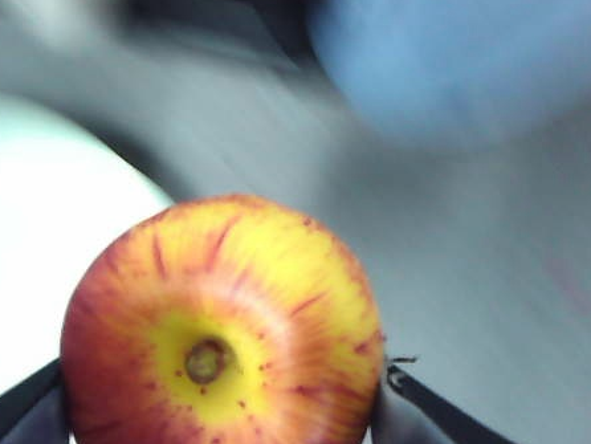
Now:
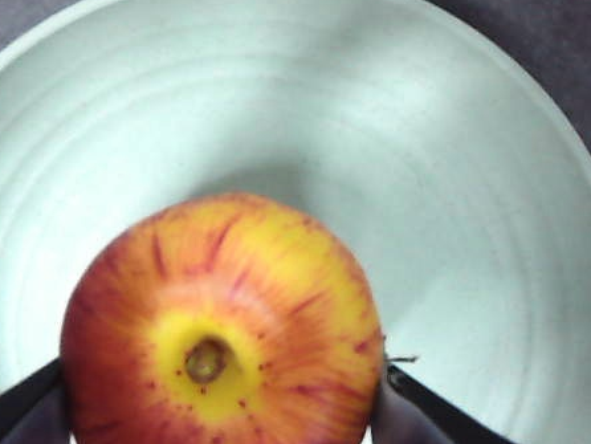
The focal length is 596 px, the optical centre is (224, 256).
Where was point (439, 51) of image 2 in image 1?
[46, 134]
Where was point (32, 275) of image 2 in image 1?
out of view
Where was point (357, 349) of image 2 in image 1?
moved
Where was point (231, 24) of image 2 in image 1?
out of view
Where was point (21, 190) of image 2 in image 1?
out of view
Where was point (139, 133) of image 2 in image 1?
out of view
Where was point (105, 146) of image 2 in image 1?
out of view
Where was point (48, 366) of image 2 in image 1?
on the gripper
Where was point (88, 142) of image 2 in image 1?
out of view
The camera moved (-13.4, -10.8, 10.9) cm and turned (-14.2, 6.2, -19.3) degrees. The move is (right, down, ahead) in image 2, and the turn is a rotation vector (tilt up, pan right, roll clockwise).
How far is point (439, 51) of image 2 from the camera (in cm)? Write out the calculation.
Same point in image 1: (46, 134)
Lens distortion: small
With the camera's turn undone = (46, 134) rotated by (14.2, -6.2, 19.3) degrees = (37, -111)
Disparity in x = 37 - 439 = -402 px
Pixels from centre = 37 - 224 = -187 px
Depth = (focal length * move right - pixels from centre * move ahead) / disparity = (596 * (-13.4) - (-187) * 10.9) / (-402) = (-7986.4 - (-2038.3)) / (-402) = -5948.1 / (-402) = 14.8 cm
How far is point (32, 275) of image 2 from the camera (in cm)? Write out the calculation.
Same point in image 1: out of view, so can't triangulate
Depth by eye: about 17.1 cm
